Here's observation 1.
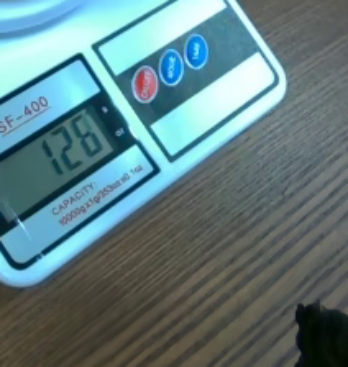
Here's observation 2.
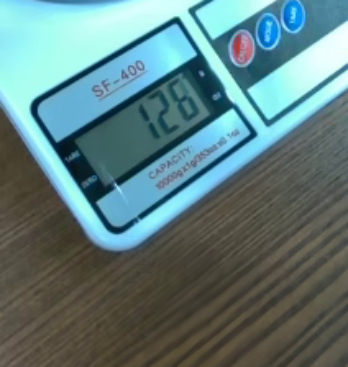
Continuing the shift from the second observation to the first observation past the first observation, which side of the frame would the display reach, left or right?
Left.
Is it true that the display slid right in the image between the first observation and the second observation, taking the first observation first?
Yes.
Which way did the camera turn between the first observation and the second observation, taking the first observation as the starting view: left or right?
Left.
